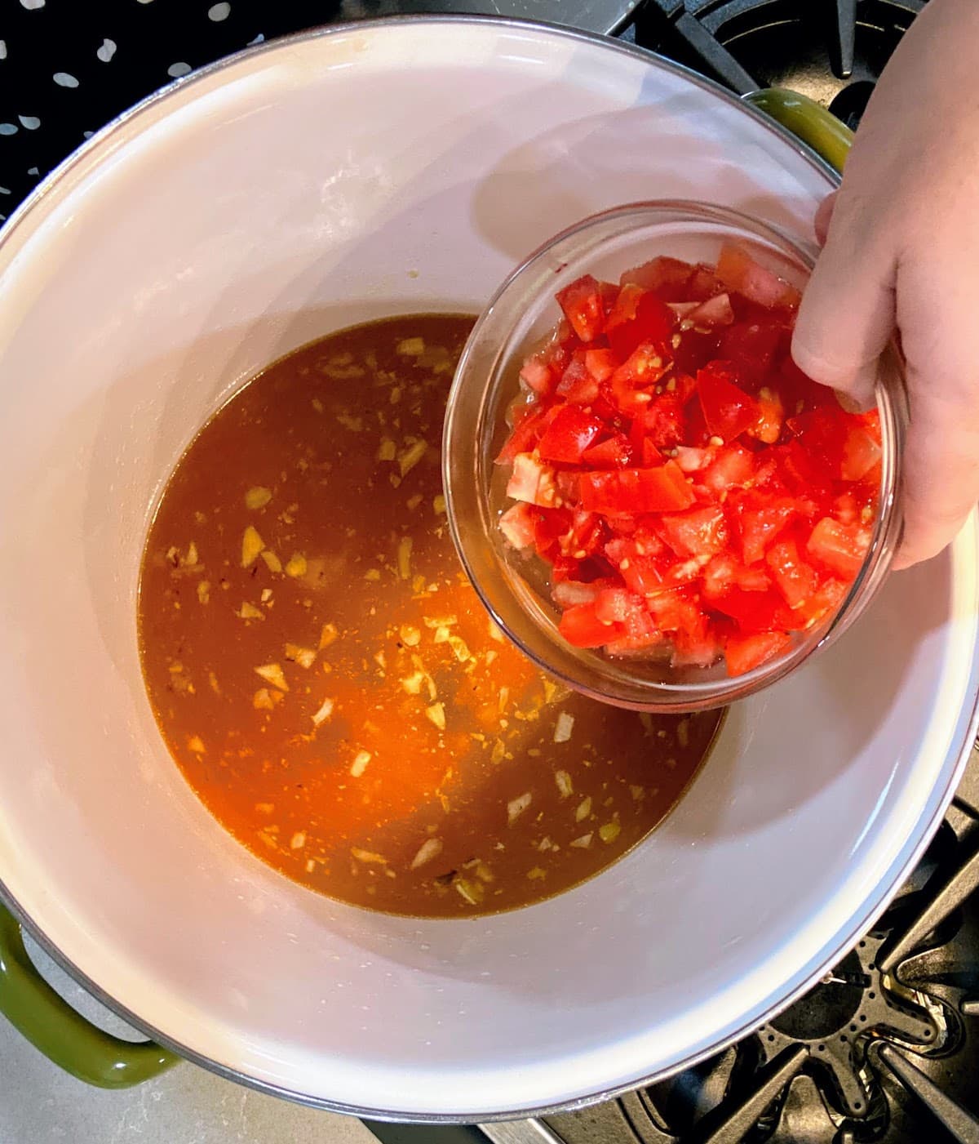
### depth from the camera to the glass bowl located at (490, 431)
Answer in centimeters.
The depth is 34.0 centimeters.

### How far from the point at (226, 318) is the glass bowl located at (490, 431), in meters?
approx 0.069 meters

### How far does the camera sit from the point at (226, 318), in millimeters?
I'd estimate 342 millimeters.

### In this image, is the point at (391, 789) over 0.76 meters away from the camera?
no

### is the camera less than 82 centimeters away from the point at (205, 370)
yes

